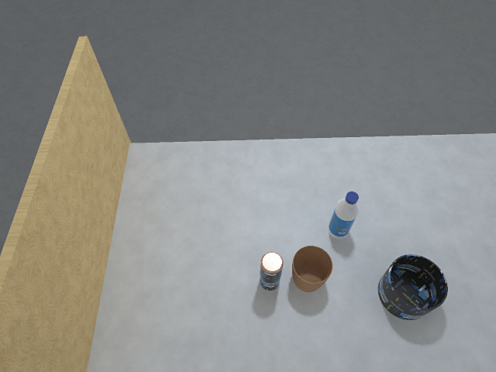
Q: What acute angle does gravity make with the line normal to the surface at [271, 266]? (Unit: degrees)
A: About 1°
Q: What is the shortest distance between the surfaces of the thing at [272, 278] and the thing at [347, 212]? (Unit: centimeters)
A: About 19.4 cm
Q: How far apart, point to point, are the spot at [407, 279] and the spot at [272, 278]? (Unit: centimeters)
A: About 37.1 cm
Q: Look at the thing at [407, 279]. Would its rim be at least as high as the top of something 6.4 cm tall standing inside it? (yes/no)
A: Yes
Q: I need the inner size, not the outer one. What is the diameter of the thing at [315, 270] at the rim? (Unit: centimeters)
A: About 9.4 cm
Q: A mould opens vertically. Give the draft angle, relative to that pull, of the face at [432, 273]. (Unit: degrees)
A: About 1°
